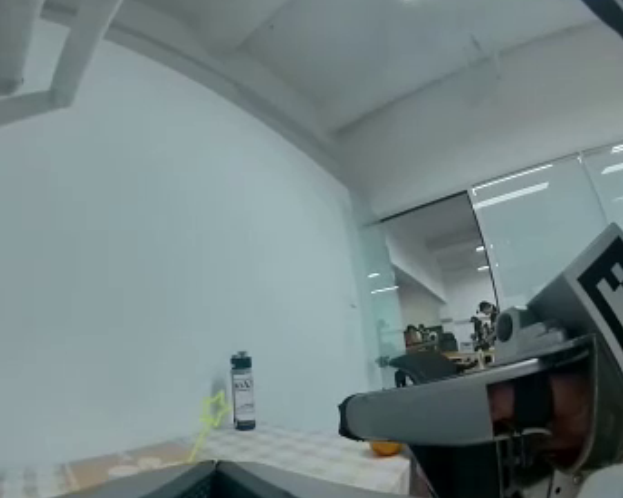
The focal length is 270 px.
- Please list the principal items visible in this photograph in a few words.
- Bottle, star-topped stick, orange object, checked tablecloth, glass partition, gripper parts
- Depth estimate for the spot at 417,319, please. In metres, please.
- 3.1 m
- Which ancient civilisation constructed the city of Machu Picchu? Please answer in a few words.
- The Inca civilisation
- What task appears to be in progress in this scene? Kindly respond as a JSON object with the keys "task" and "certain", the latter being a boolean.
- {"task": "possibly manipulating items on a table", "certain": false}
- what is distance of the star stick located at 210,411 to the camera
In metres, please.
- 0.7 m
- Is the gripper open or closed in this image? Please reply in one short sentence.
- The state of the gripper cannot be determined with certainty from this view.
